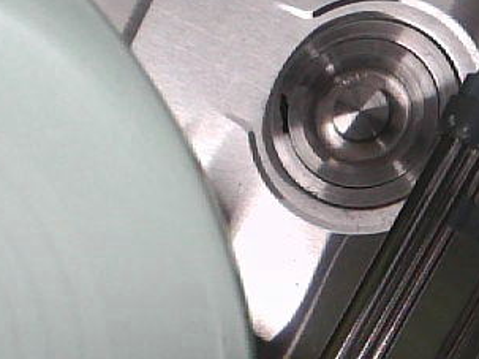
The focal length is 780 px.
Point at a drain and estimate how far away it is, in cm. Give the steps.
Position in the image: (358, 98)
Endpoints: (302, 215), (402, 20)
Apparent size = sqrt((402 - 302)^2 + (215 - 20)^2) = 219 px
Actual size: about 12.1 cm
Distance from the camera = focal length * actual size / apparent size = 780 * 12.1 / 219 = 43.1 cm
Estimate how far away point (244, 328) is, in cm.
11.7
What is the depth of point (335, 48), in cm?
44.3
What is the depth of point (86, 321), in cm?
13.4
